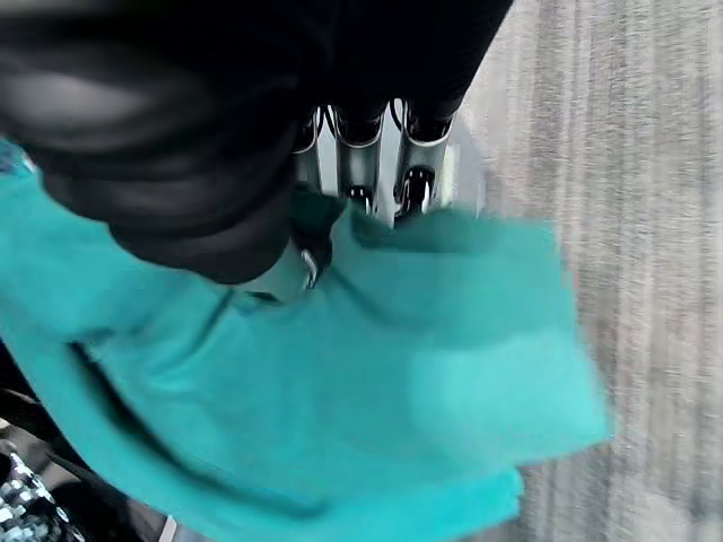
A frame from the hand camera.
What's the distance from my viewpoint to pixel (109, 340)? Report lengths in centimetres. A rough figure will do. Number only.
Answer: 12
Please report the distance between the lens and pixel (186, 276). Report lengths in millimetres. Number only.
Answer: 109
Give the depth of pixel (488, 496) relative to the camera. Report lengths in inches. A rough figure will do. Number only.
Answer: 6
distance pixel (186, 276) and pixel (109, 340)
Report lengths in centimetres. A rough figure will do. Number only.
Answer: 4
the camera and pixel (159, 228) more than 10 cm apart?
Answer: Nope.
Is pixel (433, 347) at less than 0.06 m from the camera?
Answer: Nope.
